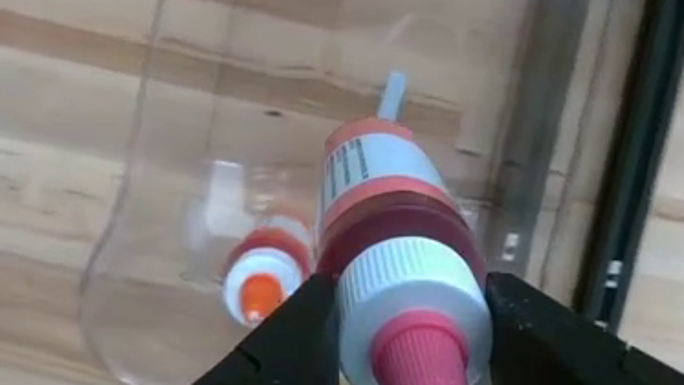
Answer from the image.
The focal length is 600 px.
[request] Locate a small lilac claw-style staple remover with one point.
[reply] I don't see any small lilac claw-style staple remover in this image.
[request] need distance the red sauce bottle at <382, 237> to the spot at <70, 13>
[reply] About 256 mm.
